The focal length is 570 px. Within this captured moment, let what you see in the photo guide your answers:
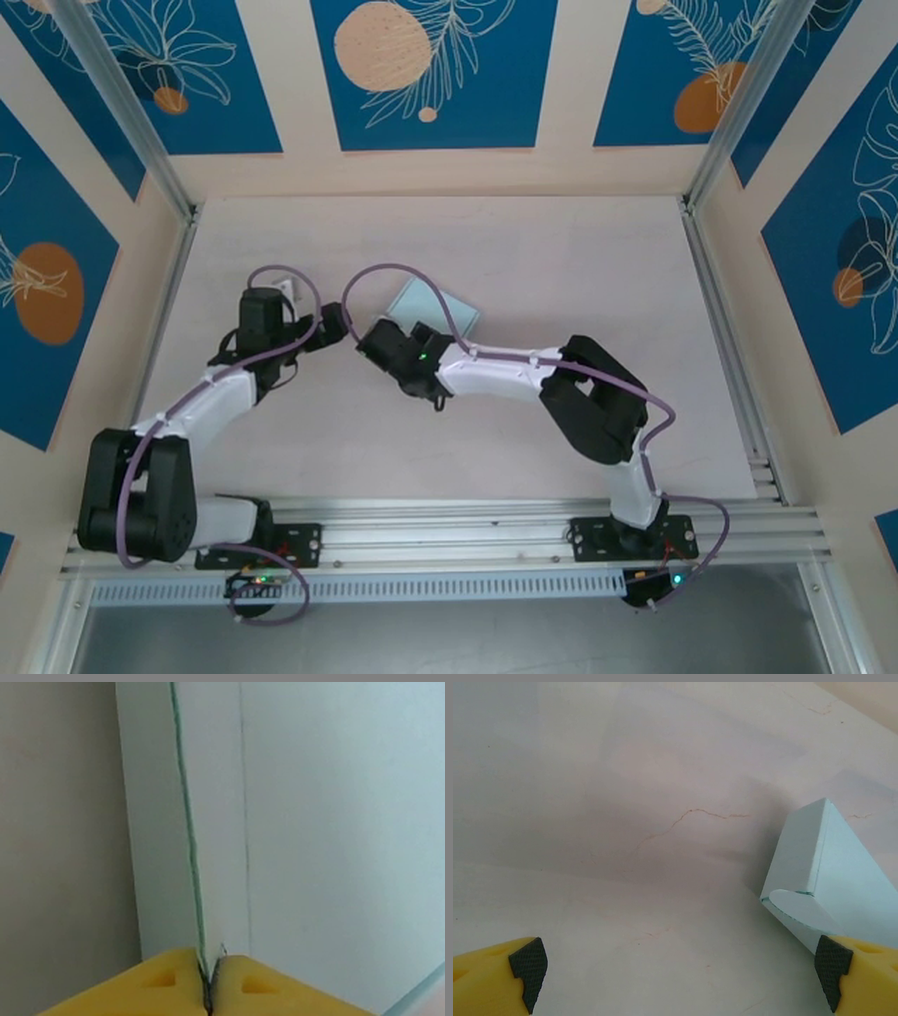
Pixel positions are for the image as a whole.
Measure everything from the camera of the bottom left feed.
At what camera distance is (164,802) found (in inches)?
4.50

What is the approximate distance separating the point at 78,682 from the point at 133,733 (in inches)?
1.75

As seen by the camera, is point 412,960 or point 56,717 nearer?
point 56,717

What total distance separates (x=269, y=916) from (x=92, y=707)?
74 millimetres

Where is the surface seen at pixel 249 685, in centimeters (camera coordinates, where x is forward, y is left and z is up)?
(10.7, -0.5, 3.2)

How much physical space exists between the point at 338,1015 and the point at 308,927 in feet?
0.209

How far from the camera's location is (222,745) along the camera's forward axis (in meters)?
0.106

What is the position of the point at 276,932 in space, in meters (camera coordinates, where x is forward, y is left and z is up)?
(0.128, -0.012, -0.018)

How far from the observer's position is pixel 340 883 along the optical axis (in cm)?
14.3

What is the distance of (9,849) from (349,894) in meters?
0.085

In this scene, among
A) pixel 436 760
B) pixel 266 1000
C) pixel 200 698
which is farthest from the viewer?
pixel 436 760

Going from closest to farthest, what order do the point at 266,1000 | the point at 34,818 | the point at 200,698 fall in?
1. the point at 266,1000
2. the point at 200,698
3. the point at 34,818

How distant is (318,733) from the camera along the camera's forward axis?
0.124 metres

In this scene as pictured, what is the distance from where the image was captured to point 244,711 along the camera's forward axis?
0.108 metres

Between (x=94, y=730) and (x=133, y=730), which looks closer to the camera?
(x=133, y=730)

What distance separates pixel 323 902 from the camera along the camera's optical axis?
0.139m

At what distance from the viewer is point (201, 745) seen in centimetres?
10.2

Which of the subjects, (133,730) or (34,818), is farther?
(34,818)

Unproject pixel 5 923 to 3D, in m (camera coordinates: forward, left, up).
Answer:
(0.141, 0.054, -0.018)

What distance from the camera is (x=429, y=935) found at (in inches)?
7.30

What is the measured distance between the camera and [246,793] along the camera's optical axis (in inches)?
4.43

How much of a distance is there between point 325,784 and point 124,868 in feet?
0.209

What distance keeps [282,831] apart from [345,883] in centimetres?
3.1
